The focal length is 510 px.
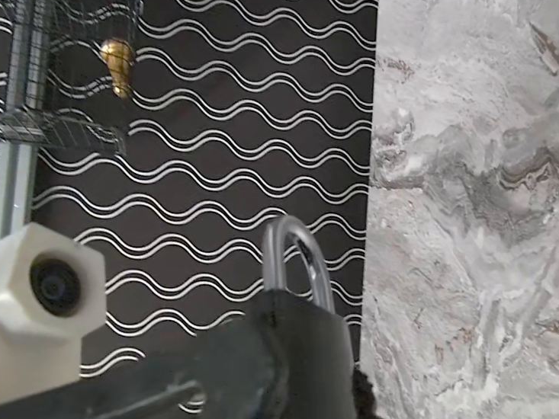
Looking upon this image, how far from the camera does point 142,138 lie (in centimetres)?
61.7

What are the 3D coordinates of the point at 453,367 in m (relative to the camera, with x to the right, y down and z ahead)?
(0.145, 0.124, 0.411)

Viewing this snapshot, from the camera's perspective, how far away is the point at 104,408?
0.102m

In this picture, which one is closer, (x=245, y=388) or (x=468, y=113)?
(x=245, y=388)

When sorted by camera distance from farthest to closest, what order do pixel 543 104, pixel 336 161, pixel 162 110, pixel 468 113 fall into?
pixel 336 161 → pixel 162 110 → pixel 468 113 → pixel 543 104

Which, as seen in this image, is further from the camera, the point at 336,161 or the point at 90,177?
the point at 336,161

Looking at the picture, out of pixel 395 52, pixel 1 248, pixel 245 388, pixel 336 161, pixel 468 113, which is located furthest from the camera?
pixel 336 161

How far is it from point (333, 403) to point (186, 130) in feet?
1.829

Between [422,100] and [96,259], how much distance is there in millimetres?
391

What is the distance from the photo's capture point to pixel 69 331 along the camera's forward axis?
6.69 inches

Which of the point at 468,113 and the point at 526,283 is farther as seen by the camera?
the point at 468,113

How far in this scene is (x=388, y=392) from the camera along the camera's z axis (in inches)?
20.53

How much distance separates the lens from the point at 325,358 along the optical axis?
106 mm

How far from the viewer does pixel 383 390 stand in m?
0.531

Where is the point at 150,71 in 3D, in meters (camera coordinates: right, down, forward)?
(-0.148, -0.152, 0.625)

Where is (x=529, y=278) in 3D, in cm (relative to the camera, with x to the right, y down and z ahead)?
(17.2, 4.4, 33.3)

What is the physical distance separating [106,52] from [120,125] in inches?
5.30

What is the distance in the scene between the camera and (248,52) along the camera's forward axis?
0.658 metres

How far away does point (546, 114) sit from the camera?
0.330m

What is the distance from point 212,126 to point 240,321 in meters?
0.557

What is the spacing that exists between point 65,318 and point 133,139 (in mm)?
468

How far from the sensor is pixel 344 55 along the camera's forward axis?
2.264 ft

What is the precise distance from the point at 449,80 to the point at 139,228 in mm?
373
